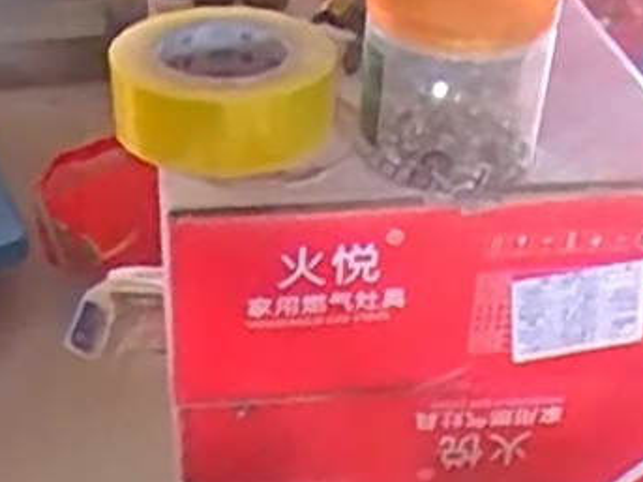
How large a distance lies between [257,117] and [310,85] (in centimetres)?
3.4

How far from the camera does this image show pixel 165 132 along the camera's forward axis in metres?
0.639

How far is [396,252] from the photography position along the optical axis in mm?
649

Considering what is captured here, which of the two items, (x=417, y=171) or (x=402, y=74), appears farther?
(x=402, y=74)

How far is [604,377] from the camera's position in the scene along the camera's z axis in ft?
2.457

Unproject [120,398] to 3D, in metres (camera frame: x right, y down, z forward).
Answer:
(-0.377, 0.296, 2.256)

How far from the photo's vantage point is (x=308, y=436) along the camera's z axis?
768mm

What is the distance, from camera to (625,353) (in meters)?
0.735

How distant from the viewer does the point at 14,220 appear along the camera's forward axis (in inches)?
93.33

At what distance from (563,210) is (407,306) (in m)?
0.101

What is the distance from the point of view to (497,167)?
0.646 meters

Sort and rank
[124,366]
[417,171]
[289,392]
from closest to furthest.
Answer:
[417,171]
[289,392]
[124,366]

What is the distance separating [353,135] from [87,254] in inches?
65.80

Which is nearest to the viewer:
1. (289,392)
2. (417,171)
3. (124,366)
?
(417,171)

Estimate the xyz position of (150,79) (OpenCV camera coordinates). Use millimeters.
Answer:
(-93, -87, 654)

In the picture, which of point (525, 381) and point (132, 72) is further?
point (525, 381)

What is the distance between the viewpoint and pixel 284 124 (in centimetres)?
64.4

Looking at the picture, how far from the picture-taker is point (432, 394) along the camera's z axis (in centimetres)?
74.8

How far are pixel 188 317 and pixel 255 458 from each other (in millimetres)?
157

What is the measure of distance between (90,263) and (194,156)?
1.719 metres

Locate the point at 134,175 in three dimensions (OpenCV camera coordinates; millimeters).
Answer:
(-343, -120, 2201)

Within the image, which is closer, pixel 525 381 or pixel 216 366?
pixel 216 366

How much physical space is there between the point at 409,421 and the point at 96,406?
1606 mm
